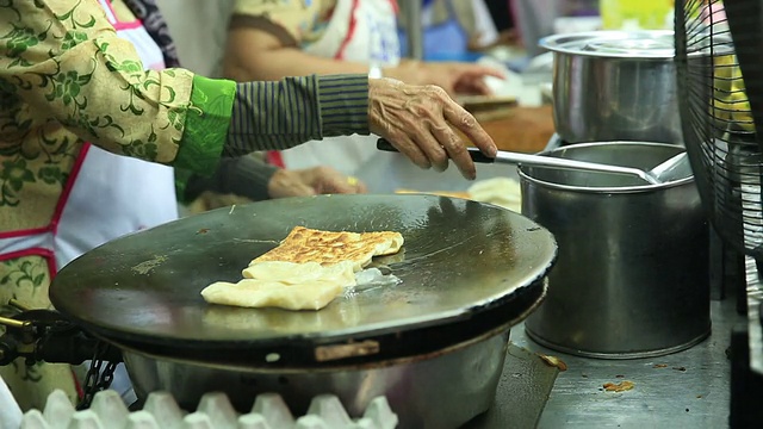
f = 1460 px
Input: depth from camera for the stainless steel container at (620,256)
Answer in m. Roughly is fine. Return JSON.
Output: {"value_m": 1.7}
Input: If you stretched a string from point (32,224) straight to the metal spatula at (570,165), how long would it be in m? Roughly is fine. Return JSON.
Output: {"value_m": 0.7}
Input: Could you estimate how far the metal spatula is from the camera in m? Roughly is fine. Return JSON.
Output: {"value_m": 1.8}
